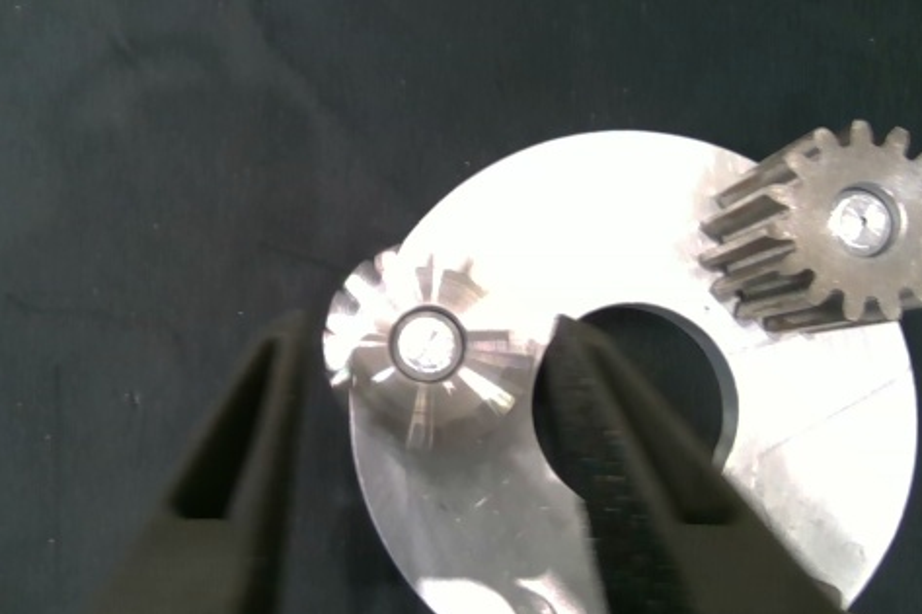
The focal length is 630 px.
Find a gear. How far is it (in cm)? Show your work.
Position in the image: (831, 225)
Edges: (813, 133), (850, 325)
Size in pixels = √((850 - 813)² + (325 - 133)²) = 196 px
Actual size ≈ 4.1 cm
Distance from the camera = focal length · actual size / size in pixels = 630 · 4.1 / 196 = 13.2 cm
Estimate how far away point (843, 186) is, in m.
0.131
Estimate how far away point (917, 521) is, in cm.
15.9
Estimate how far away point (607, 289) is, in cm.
15.8
